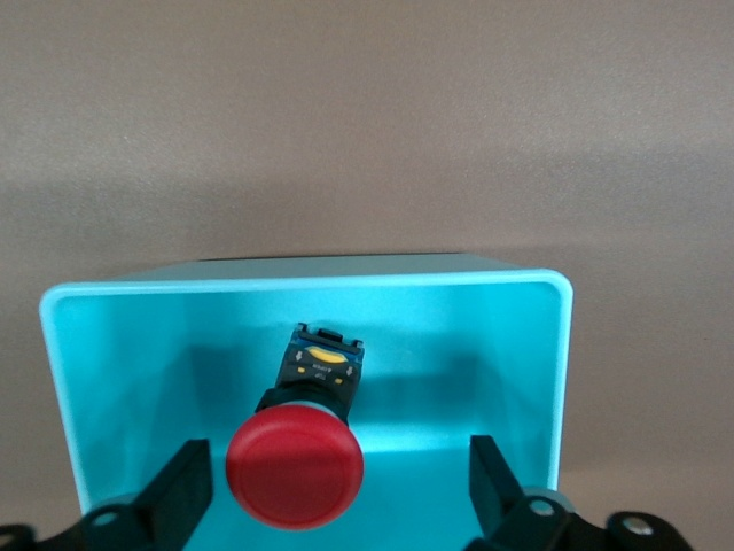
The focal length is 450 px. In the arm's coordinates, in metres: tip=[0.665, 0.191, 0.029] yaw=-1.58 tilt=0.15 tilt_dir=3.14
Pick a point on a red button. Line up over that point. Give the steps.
Red button: at (294, 458)
Going straight down, the gripper lands at: (342, 448)
Error right in the image ≈ -0.009 m
Error up in the image ≈ 0.024 m, ignoring height (the point only appears below the landing spot because of the viewpoint)
Image right, in the arm's axes = (cos(yaw), sin(yaw)) = (cos(-1.58), sin(-1.58)) = (-0.009, -1.000)
Image up, in the arm's axes = (-sin(yaw), cos(yaw)) = (1.000, -0.009)
Move = error right × image right + error up × image up = -0.009 × (-0.009, -1.000) + 0.024 × (1.000, -0.009) = (0.024, 0.009) m
Target = tip + move = (0.665, 0.191) + (0.024, 0.009) = (0.689, 0.200) m
Length of the move = √(0.024² + 0.009²) = 0.026 m
Already lined up (within 0.02 m)? 0.026 ≥ 0.02, so no
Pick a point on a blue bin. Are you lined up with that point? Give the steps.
Blue bin: at (164, 355)
Going straight down, the gripper lands at: (342, 448)
Error right in the image ≈ -0.069 m
Error up in the image ≈ 0.031 m
Image right, in the arm's axes = (cos(yaw), sin(yaw)) = (cos(-1.58), sin(-1.58)) = (-0.009, -1.000)
Image up, in the arm's axes = (-sin(yaw), cos(yaw)) = (1.000, -0.009)
Move = error right × image right + error up × image up = -0.069 × (-0.009, -1.000) + 0.031 × (1.000, -0.009) = (0.032, 0.069) m
Target = tip + move = (0.665, 0.191) + (0.032, 0.069) = (0.697, 0.260) m
Length of the move = √(0.032² + 0.069²) = 0.076 m
Lined up (within 0.02 m)? 0.076 ≥ 0.02, so no
